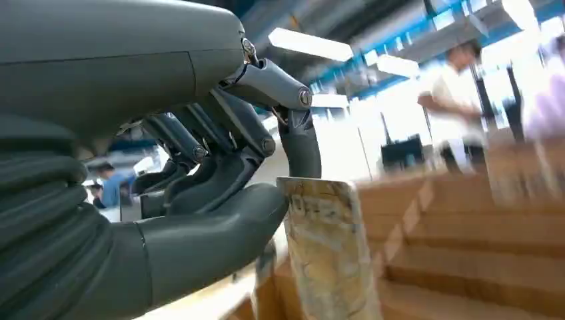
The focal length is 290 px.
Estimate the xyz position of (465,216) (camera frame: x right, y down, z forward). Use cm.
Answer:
(11.9, 3.5, 18.7)

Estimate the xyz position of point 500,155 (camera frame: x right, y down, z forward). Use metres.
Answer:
(0.144, -0.004, 0.188)

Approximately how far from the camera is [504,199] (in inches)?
7.05

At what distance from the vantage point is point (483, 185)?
19.7cm

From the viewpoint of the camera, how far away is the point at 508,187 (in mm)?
183

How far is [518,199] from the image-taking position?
0.571ft

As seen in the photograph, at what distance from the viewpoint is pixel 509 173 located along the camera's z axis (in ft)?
0.604

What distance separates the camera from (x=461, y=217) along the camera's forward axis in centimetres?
18.8

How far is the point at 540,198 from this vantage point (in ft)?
0.550

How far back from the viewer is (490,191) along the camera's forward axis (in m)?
0.189

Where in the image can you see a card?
(330,256)
